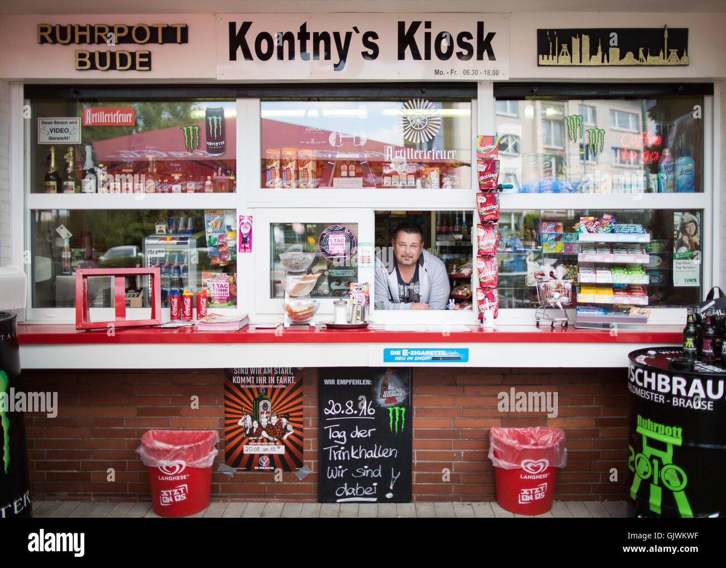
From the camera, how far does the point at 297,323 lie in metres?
3.62

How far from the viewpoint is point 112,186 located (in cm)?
396

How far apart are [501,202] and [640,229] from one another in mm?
966

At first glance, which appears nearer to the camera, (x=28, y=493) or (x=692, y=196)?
(x=28, y=493)

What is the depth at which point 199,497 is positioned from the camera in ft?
11.4

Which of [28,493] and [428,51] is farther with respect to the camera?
[428,51]

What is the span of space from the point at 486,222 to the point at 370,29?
5.34ft

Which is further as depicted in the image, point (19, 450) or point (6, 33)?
point (6, 33)

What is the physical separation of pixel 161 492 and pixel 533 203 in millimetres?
3335

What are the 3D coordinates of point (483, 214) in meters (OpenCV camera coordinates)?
(0.88, -0.50, 3.72)

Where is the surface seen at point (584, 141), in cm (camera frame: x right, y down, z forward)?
(173, -112, 399)

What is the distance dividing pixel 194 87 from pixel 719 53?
383 cm

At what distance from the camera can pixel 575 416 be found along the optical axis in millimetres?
3650

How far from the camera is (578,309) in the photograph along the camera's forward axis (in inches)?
143

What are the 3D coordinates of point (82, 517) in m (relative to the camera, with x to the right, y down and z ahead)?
(-1.88, 1.56, 3.43)

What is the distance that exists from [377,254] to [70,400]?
2.48 meters

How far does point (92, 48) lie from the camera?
146 inches

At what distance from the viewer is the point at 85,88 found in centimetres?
388

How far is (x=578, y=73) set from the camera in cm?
370

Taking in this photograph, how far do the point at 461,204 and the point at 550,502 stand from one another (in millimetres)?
2179

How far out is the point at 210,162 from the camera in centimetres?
395
